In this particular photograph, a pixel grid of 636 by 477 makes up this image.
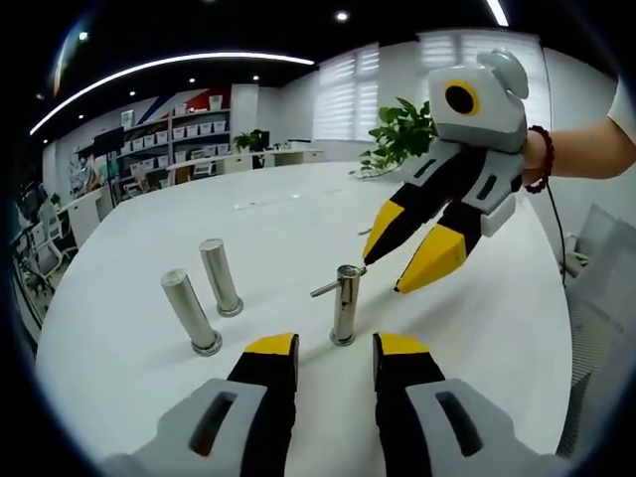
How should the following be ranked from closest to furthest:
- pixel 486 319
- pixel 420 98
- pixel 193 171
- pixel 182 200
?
pixel 486 319
pixel 182 200
pixel 420 98
pixel 193 171

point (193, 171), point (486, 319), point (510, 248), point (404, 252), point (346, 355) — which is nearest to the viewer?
point (346, 355)

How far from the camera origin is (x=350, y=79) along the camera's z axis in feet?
9.233

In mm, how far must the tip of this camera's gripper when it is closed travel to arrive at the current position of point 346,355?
28

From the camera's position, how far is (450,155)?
0.136 metres

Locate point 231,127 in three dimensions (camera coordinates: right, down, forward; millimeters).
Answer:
(-2424, -2733, 4053)

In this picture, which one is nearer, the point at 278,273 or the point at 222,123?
the point at 278,273

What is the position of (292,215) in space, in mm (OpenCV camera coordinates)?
(-72, -49, 374)

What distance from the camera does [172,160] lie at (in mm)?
3451

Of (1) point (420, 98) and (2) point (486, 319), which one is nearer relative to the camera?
(2) point (486, 319)

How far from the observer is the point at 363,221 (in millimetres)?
360

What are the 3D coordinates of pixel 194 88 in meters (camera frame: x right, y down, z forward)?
(-3.297, -3.651, 3.159)

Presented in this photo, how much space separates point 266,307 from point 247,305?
1.8 centimetres

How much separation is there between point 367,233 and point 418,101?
2.724m

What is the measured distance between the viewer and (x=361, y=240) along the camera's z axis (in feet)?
0.962

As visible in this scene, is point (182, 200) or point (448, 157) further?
point (182, 200)

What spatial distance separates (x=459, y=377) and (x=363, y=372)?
0.238 feet

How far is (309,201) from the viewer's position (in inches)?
17.99

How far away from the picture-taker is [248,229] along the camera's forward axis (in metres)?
0.316

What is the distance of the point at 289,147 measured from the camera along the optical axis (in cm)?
356.6

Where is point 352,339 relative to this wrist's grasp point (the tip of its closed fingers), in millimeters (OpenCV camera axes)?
(11, 14, 30)

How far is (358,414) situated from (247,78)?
5.920 meters

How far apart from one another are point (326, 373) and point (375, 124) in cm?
328.0

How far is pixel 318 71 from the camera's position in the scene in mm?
3310

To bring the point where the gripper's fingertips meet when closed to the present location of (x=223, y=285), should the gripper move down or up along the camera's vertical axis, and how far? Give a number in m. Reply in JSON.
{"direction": "up", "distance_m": 0.024}

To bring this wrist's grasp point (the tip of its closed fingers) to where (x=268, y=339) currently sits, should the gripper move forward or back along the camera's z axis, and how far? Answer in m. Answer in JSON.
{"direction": "back", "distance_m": 0.024}

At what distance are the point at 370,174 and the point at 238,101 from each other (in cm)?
508.5
